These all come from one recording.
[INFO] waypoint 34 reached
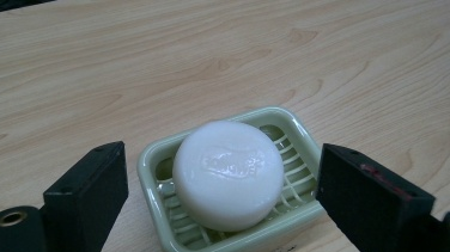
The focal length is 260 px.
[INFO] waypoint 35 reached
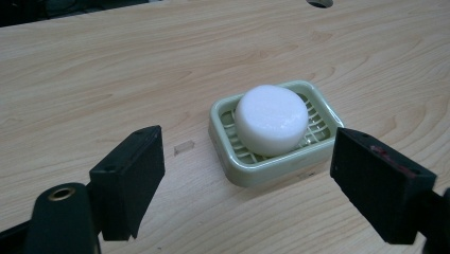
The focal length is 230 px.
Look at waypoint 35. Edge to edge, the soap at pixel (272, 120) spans 6.4 centimetres.
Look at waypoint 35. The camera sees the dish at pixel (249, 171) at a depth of 19.4 centimetres.
